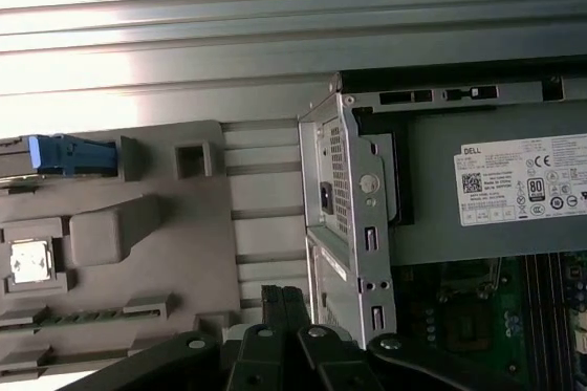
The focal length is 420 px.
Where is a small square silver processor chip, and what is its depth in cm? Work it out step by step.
Location: (31, 262)
Endpoints: (31, 240), (31, 281)
Span in pixels = 281 - 240 = 41 px
Physical span ≈ 3.5 cm
Depth = focal length × physical span / span in pixels = 420 × 3.5 / 41 = 35.9 cm
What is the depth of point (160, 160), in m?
0.369
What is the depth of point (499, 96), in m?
0.210
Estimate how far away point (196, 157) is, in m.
0.356
